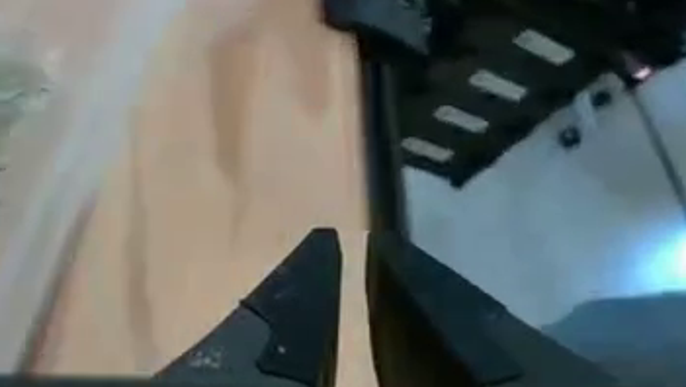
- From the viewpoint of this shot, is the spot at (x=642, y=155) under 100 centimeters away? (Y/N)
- N.
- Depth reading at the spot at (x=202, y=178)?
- 21.7 centimeters.
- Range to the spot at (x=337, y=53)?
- 28.5 centimeters.
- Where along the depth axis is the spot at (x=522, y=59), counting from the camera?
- 43.9 centimeters.
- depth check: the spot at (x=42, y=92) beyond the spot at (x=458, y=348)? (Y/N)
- Y.
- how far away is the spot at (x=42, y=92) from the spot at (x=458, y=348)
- 18.2 centimeters.
